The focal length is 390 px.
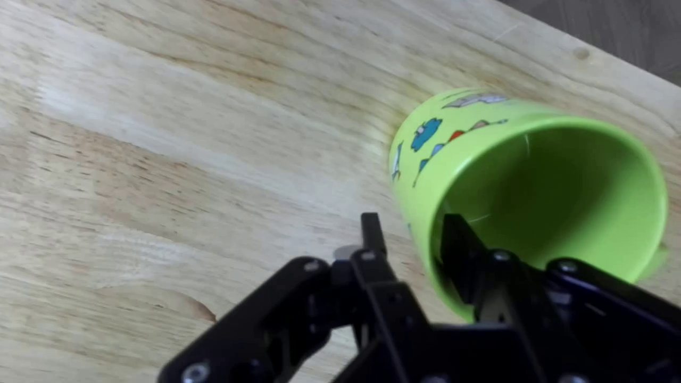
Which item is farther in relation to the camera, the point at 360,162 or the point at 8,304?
the point at 8,304

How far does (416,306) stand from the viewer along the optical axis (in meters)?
0.094

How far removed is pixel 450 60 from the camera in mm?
205

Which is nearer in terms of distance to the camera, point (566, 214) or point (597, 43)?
point (566, 214)

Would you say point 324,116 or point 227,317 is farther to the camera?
point 324,116

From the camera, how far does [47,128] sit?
21.1 centimetres

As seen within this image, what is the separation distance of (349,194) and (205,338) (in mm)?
149

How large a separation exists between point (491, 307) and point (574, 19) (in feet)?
3.146

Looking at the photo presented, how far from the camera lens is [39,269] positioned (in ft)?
0.791

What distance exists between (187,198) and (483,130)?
0.171 meters

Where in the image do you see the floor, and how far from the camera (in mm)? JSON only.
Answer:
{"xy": [630, 30], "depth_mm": 857}

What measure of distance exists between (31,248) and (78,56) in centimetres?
12.2

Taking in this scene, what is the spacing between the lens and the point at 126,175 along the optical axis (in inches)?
8.72

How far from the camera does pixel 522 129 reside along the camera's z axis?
0.393ft

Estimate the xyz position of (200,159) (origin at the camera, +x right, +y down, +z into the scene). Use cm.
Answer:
(-8.0, -1.9, 22.0)

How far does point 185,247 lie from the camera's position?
239 millimetres

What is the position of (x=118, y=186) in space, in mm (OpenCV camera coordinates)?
(-128, -4, 224)

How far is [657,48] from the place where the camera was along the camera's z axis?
0.874m

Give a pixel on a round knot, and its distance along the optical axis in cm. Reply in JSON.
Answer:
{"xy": [581, 53], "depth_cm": 20.7}
